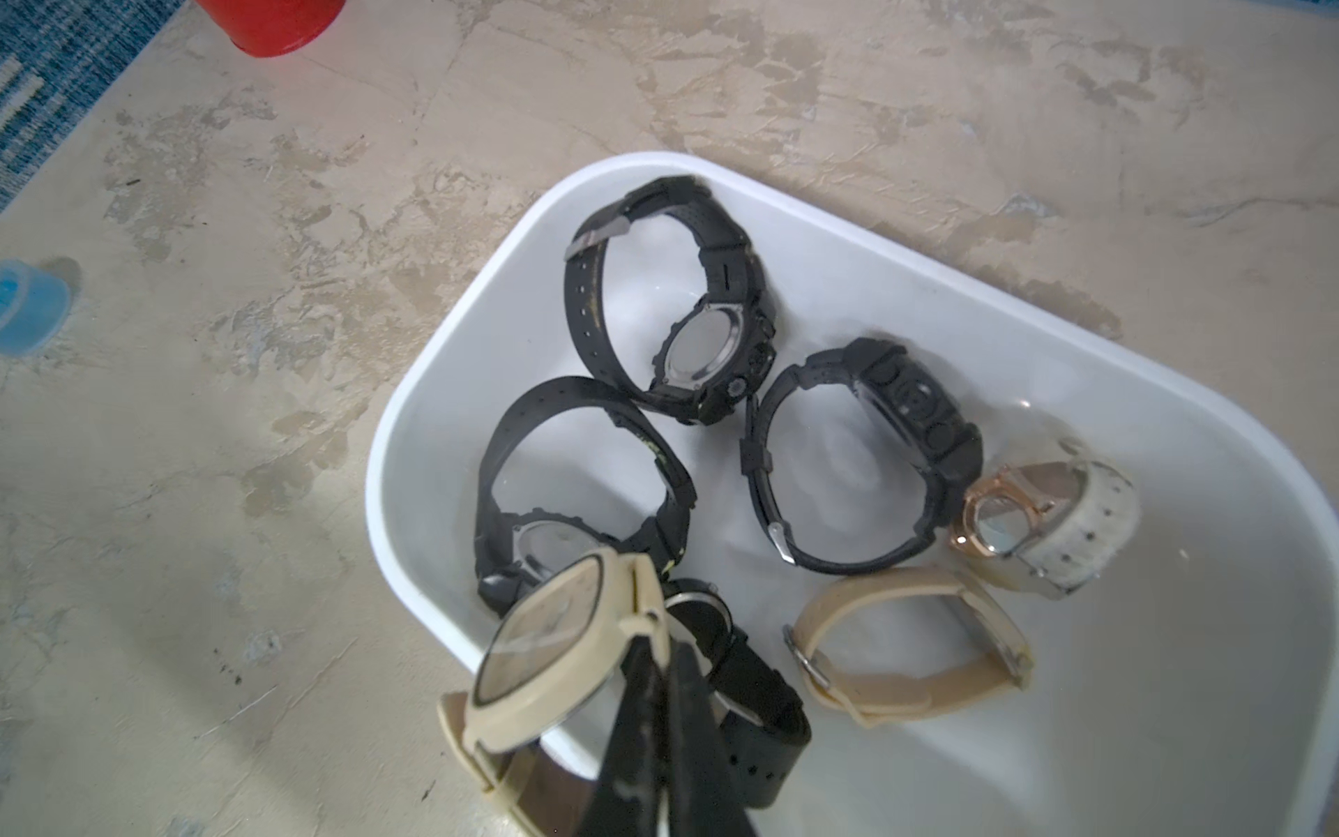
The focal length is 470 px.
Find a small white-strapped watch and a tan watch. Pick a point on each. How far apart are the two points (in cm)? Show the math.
Small white-strapped watch: at (1048, 518), depth: about 13.0 cm
Tan watch: at (881, 699), depth: about 15.8 cm
Offset across the image: about 7.1 cm
Depth offset = 15.8 - 13.0 = 2.8 cm
Straight-line distance = sqrt(offset across the image^2 + depth offset^2) = sqrt(7.1^2 + 2.8^2) = 7.6 cm
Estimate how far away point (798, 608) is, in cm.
18.2
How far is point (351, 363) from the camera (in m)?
0.246
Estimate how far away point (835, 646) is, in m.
0.176
